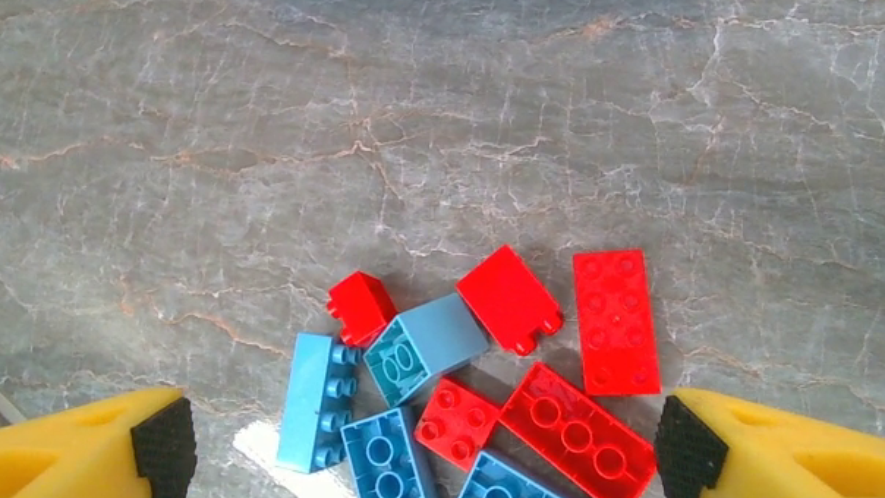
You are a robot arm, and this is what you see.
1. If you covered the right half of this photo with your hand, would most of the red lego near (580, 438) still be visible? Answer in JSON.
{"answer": "no"}
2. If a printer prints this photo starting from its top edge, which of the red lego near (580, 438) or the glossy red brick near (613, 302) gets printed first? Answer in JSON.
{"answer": "the glossy red brick"}
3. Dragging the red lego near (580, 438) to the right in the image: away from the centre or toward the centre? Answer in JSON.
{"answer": "away from the centre"}
